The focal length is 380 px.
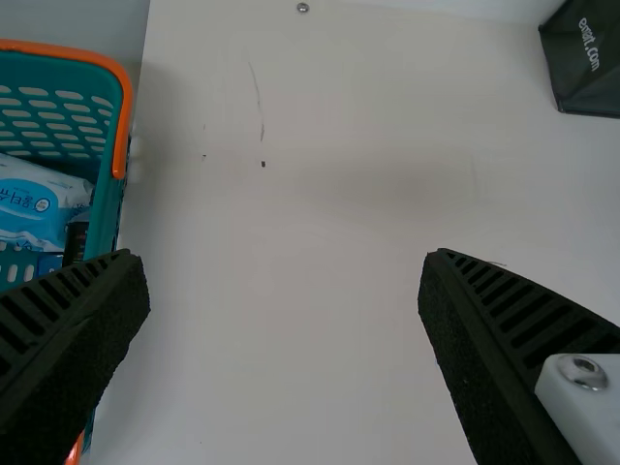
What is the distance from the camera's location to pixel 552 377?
0.204ft

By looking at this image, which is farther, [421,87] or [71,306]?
[421,87]

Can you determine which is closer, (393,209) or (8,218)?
(393,209)

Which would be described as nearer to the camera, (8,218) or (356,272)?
(356,272)

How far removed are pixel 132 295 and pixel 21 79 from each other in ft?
1.230

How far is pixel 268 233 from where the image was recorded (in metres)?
0.358

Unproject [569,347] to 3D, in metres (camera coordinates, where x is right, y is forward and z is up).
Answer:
(0.050, 0.073, -0.024)

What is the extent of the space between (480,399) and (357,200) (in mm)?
312

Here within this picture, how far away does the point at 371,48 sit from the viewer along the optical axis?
17.37 inches

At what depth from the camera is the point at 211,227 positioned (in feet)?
1.155

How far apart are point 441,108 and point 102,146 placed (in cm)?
40.3

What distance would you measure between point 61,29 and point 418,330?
0.570 m

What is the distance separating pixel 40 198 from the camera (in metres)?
0.429

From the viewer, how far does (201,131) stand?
38.0cm

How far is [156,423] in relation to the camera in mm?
298

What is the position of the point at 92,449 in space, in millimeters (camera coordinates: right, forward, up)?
(-167, 286, -171)

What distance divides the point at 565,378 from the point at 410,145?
0.371 m

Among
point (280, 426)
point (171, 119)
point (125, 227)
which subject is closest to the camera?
point (280, 426)

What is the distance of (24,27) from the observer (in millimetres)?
485

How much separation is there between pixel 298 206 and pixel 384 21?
0.265 metres

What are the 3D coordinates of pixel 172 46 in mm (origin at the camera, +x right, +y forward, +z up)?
(-148, 405, 195)

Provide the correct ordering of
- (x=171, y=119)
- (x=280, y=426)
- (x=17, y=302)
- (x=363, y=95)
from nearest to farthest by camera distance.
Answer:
(x=17, y=302) → (x=280, y=426) → (x=171, y=119) → (x=363, y=95)

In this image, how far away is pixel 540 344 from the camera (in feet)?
0.240
